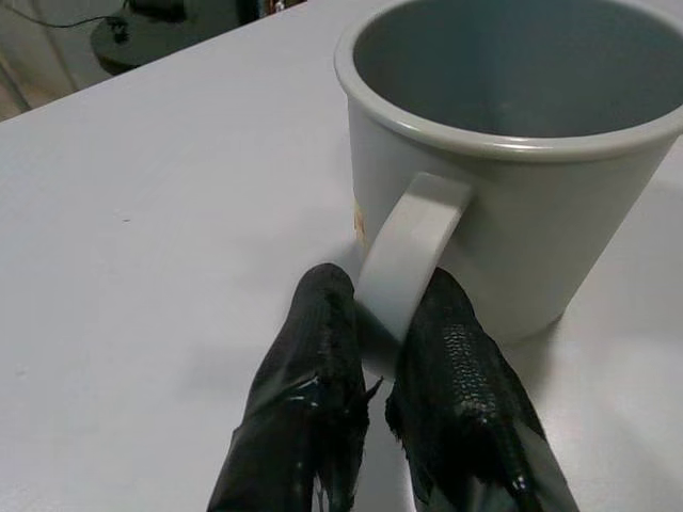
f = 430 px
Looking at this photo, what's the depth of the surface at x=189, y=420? 13.0 centimetres
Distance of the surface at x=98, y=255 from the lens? 17.7 centimetres
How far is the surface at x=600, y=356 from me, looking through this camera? 13.9 centimetres
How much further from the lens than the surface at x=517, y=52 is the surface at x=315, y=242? 3.6 centimetres
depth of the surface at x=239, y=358 14.3 centimetres
